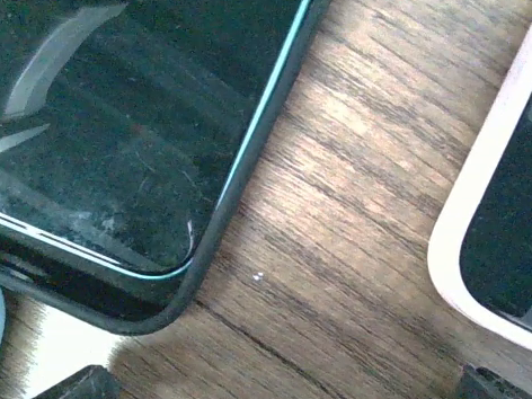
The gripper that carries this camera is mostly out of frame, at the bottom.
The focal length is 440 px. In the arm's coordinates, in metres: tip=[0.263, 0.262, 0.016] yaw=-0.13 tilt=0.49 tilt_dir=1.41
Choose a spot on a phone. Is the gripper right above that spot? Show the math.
Phone: at (103, 100)
Where the gripper would land: (286, 390)
Gap right in the image ~ -0.041 m
Gap up in the image ~ 0.064 m
Image right, in the arm's axes = (cos(yaw), sin(yaw)) = (cos(-0.13), sin(-0.13)) = (0.992, -0.130)
Image up, in the arm's axes = (-sin(yaw), cos(yaw)) = (0.130, 0.992)
Move = gap right * image right + gap up * image up = -0.041 * (0.992, -0.130) + 0.064 * (0.130, 0.992) = (-0.032, 0.069) m
New position = tip + move = (0.263, 0.262) + (-0.032, 0.069) = (0.231, 0.331) m
Length of the move = sqrt((-0.032)**2 + 0.069**2) = 0.076 m
Lined up (within 0.02 m)? 0.076 >= 0.02, so no
